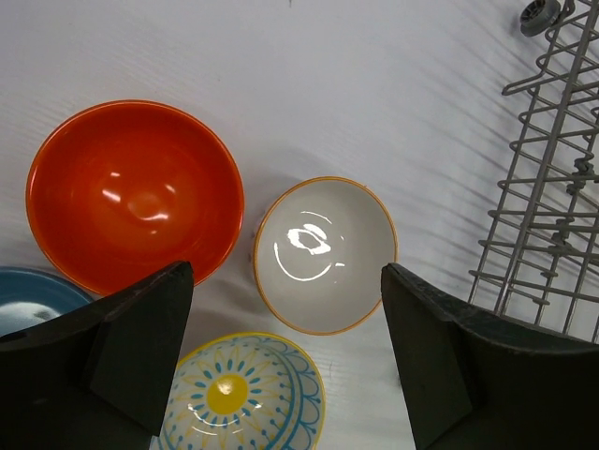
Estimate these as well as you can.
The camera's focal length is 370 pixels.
lateral correction for the orange-red bowl at (136, 189): left
fingertip-to-white bowl at (325, 241) lateral offset: right 0.026 metres
the dish rack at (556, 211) approach depth from the jaw tips: 0.180 metres
the small grey wheel left-right offset from the jaws: right 0.238 metres
remaining gripper advance to the small grey wheel: 0.299 metres
the dish rack left/right from fingers: right 0.281 metres
